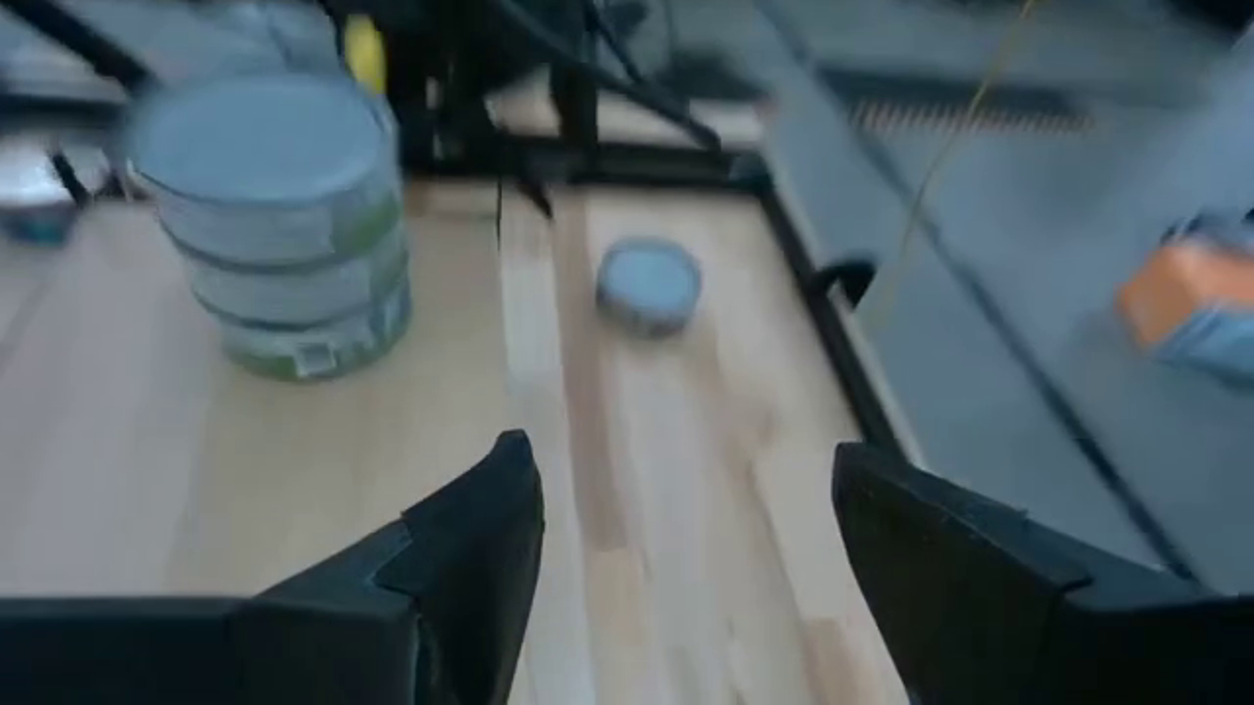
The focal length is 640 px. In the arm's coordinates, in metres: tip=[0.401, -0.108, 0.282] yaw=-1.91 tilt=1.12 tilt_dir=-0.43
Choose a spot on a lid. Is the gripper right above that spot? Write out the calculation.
Lid: pixel (259, 138)
Going straight down, the gripper lands: below the image
Gap right in the image ≈ -0.136 m
Gap up in the image ≈ 0.141 m
Image right, in the arm's axes = (cos(yaw), sin(yaw)) = (cos(-1.91), sin(-1.91)) = (-0.333, -0.943)
Image up, in the arm's axes = (-sin(yaw), cos(yaw)) = (0.943, -0.333)
Move = gap right × image right + gap up × image up = -0.136 × (-0.333, -0.943) + 0.141 × (0.943, -0.333) = (0.178, 0.081) m
Goal = tip + move = (0.401, -0.108) + (0.178, 0.081) = (0.579, -0.027) m
Length of the move = √(0.178² + 0.081²) = 0.196 m
Lined up (within 0.02 m)? 0.196 ≥ 0.02, so no
